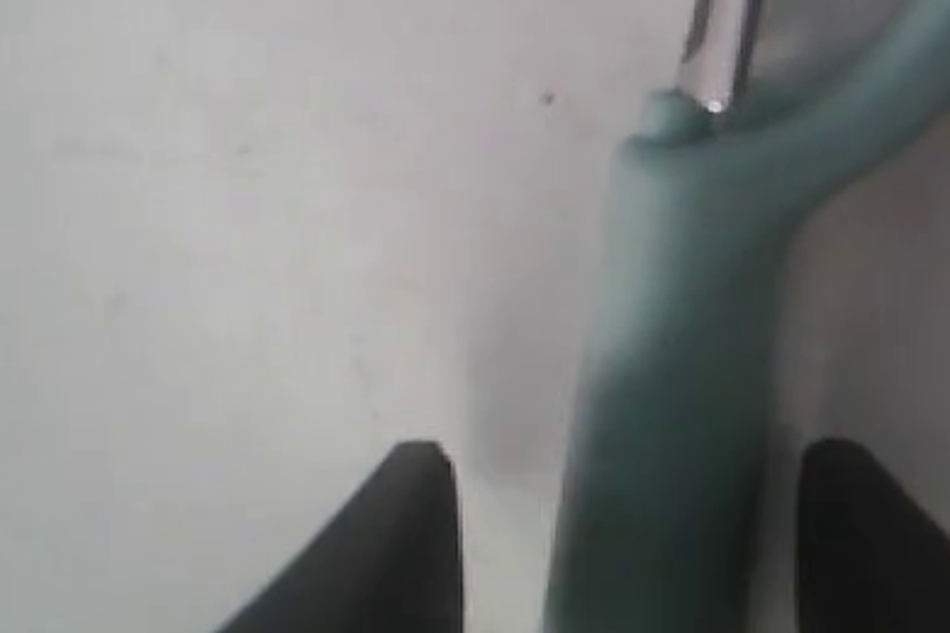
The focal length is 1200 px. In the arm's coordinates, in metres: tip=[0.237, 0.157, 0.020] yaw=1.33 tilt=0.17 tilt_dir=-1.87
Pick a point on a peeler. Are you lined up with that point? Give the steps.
Peeler: at (678, 283)
Where the gripper would land: (628, 592)
Error right in the image ≈ 0.004 m
Error up in the image ≈ 0.032 m
Image right, in the arm's axes = (cos(yaw), sin(yaw)) = (cos(1.33), sin(1.33)) = (0.238, 0.971)
Image up, in the arm's axes = (-sin(yaw), cos(yaw)) = (-0.971, 0.238)
Move = error right * image right + error up * image up = 0.004 * (0.238, 0.971) + 0.032 * (-0.971, 0.238) = (-0.030, 0.011) m
Goal = tip + move = (0.237, 0.157) + (-0.030, 0.011) = (0.207, 0.168) m
Distance to move = sqrt((-0.030)^2 + 0.011^2) = 0.032 m
Lined up (within 0.02 m)? 0.032 >= 0.02, so no
